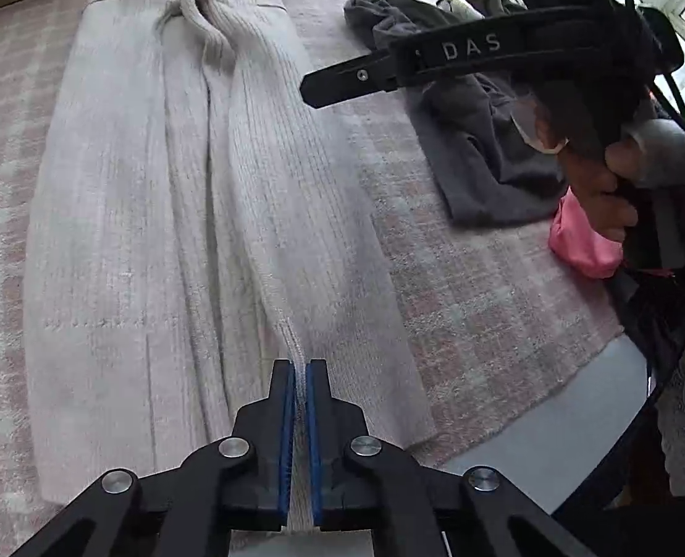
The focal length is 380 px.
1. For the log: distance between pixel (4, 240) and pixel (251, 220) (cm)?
14.1
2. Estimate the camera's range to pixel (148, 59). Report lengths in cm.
20.5
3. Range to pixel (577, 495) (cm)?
18.2
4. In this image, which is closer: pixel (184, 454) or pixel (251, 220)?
pixel (184, 454)
